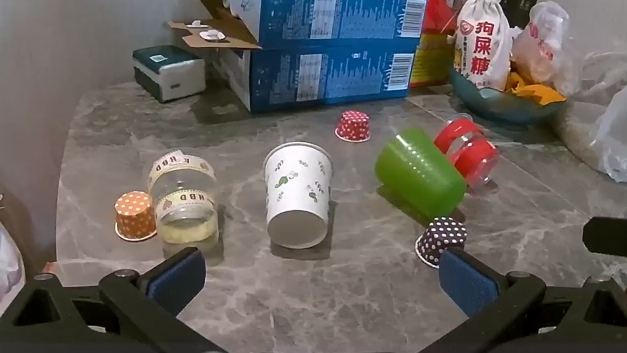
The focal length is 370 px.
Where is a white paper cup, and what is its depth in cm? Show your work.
Pixel: (297, 170)
Endpoints: (298, 142), (298, 248)
Span in the image = 248 - 142 = 106 px
Real span ≈ 9.7 cm
Depth = focal length * real span / span in the image = 370 * 9.7 / 106 = 33.9 cm
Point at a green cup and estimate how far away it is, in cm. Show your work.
Pixel: (411, 165)
Endpoints: (388, 142), (454, 208)
Span in the image = sqrt((454 - 388)^2 + (208 - 142)^2) = 93 px
Real span ≈ 9.5 cm
Depth = focal length * real span / span in the image = 370 * 9.5 / 93 = 37.8 cm
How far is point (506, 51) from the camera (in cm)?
57.0
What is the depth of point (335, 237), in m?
0.342
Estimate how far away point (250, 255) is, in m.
0.312
